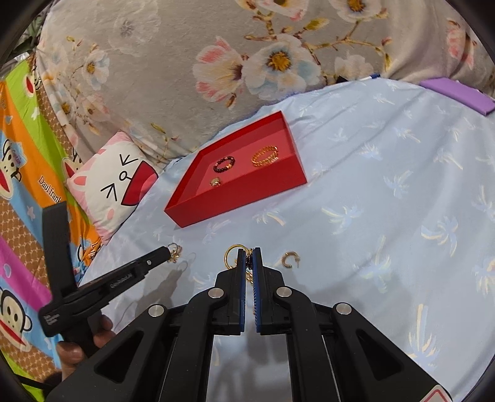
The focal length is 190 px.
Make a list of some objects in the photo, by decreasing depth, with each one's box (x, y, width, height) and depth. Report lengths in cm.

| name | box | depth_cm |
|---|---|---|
| floral pillow | [67, 132, 91, 111] | 55.6 |
| gold ring | [251, 146, 27, 21] | 35.0 |
| red box | [165, 112, 142, 115] | 28.1 |

